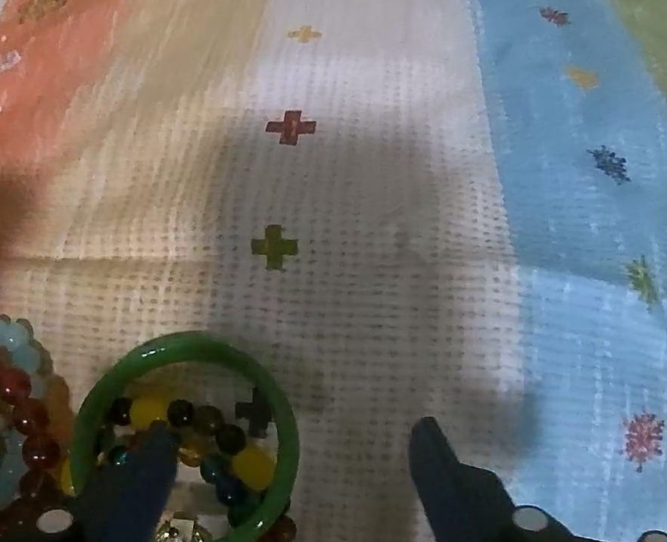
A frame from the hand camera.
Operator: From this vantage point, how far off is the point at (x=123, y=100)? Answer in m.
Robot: Its depth is about 0.194 metres.
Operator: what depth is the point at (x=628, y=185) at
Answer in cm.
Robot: Approximately 17.4 centimetres.
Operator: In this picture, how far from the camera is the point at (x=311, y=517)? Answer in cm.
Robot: Maybe 12.7 centimetres.
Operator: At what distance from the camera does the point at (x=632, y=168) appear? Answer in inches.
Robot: 7.0 inches from the camera.
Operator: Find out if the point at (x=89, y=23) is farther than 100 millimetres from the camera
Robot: Yes
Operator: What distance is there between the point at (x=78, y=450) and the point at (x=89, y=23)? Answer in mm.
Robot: Around 236 millimetres.
